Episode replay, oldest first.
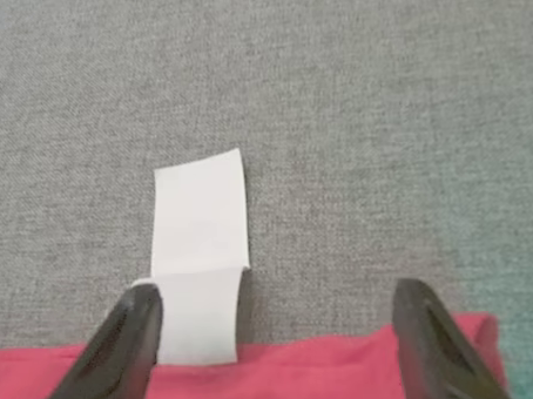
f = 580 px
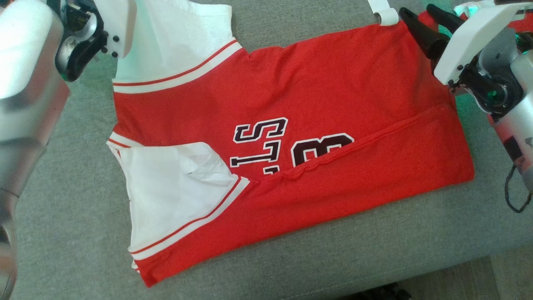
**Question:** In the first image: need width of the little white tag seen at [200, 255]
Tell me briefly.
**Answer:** Something like 0.025 m.

